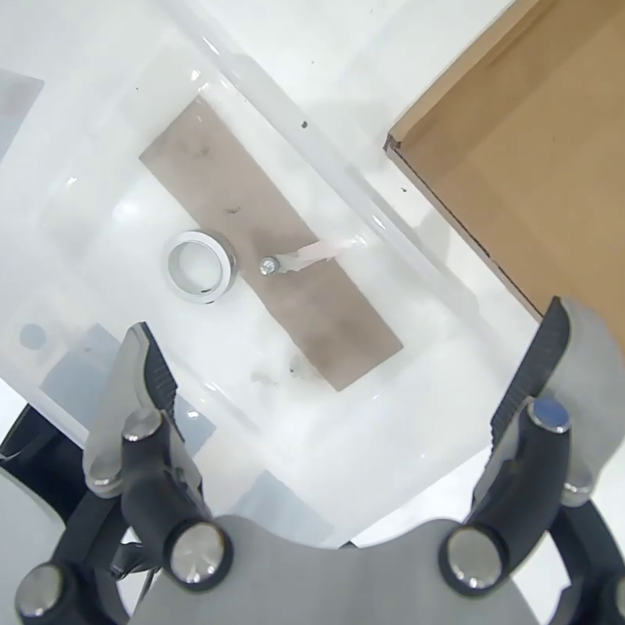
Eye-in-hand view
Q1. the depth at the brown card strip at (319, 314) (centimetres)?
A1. About 26.9 centimetres from the camera.

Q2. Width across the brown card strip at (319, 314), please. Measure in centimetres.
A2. About 5.8 centimetres across.

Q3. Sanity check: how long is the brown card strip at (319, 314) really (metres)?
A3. I'd guess 0.219 metres.

